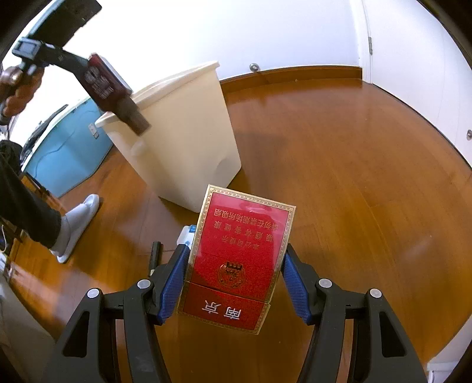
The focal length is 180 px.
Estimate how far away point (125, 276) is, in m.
0.32
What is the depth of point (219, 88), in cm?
27.3
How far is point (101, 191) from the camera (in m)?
0.60
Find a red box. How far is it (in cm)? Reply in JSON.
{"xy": [243, 232], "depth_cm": 11.1}
